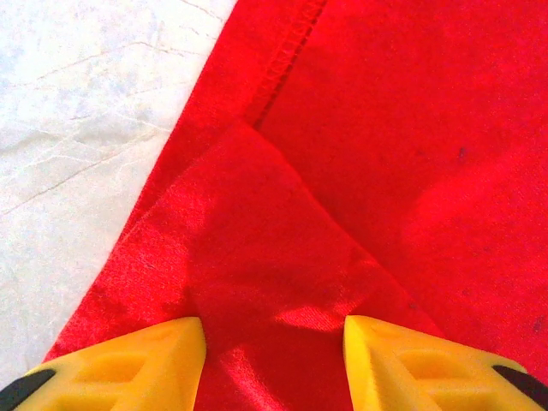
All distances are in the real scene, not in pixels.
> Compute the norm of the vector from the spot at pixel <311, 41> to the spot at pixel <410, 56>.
Around 2.5cm.
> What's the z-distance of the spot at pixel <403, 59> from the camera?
Around 8.2cm.
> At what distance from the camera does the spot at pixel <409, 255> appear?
Around 9.3cm.
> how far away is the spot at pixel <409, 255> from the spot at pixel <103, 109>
Around 8.9cm.
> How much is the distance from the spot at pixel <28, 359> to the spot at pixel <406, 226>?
Around 11.1cm.
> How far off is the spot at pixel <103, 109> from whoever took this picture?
Around 8.1cm.
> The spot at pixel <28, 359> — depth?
Around 9.3cm.
